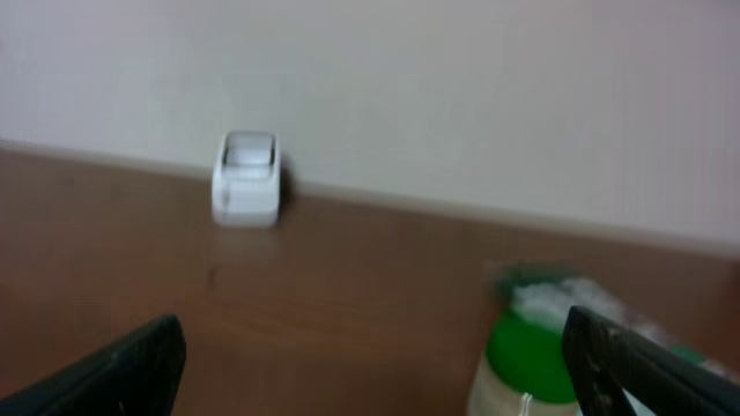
Along the gripper frame's vertical axis, how far is the green lid @ (523, 348) from where the gripper points, in centimetres? Answer in a sentence.
Answer: The up/down offset of the green lid @ (523, 348) from the tool axis, in the end effector's frame, is 10.9 cm down.
how far is the green lid @ (523, 348) in front of gripper along the direction its pointing
In centimetres, please. Answer in a sentence.
Answer: Along the tool axis, the green lid @ (523, 348) sits beyond the tool tip by 10.7 cm.
Say whether the arm needs to shift left or right to align with the green lid @ (523, 348). Answer in a sentence.
Answer: Measured against the claw, the green lid @ (523, 348) lies right.
